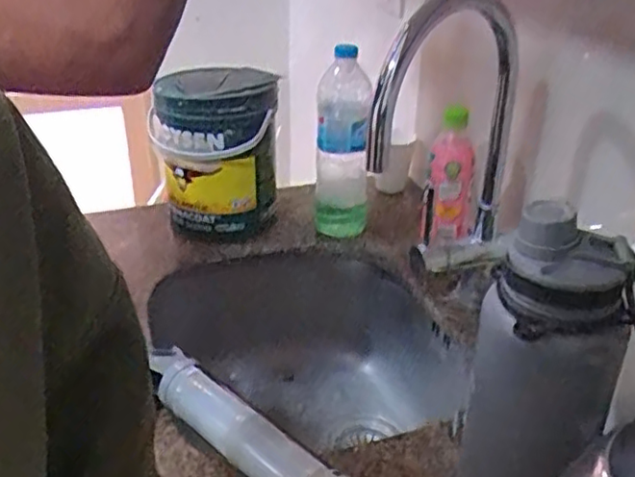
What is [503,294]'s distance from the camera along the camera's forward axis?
42.5cm

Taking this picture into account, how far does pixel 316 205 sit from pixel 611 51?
0.52 meters

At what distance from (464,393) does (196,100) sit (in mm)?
538

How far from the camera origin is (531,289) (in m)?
0.40

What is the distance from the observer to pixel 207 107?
923 mm

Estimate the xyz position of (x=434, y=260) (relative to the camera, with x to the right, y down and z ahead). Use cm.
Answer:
(14.9, 2.8, 85.6)

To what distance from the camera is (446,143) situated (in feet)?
2.86

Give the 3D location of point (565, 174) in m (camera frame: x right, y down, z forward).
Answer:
(0.343, -0.089, 0.930)

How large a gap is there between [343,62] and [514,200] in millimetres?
316

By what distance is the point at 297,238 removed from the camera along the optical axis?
1076 millimetres

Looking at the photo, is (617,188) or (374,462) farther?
(617,188)

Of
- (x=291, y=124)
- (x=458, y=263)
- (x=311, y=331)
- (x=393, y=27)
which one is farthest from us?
(x=291, y=124)

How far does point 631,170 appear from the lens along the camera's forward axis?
2.613ft

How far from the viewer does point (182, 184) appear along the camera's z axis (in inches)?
37.65

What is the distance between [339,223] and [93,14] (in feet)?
2.10

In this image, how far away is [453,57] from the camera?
3.163 ft

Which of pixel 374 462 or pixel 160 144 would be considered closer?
pixel 374 462

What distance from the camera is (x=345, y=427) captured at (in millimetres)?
1009

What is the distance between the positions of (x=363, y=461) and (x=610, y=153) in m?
0.47

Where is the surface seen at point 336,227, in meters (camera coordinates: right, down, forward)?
(0.028, -0.017, 1.019)

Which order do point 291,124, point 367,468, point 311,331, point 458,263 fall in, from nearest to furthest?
point 367,468 < point 458,263 < point 311,331 < point 291,124

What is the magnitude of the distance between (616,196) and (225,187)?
1.722ft

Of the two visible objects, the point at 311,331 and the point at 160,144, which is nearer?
the point at 160,144
